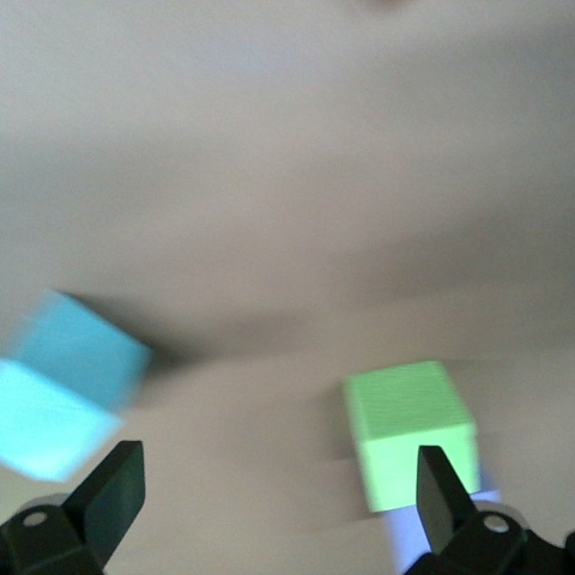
Turn this photo 90° to the right: does the light blue block at (x=43, y=383) end up below or above the green block at (x=407, y=425)?
Above
If the arm picks up the green block at (x=407, y=425) and sets it down on the light blue block at (x=43, y=383), is its sideways motion in the image rightward?
No
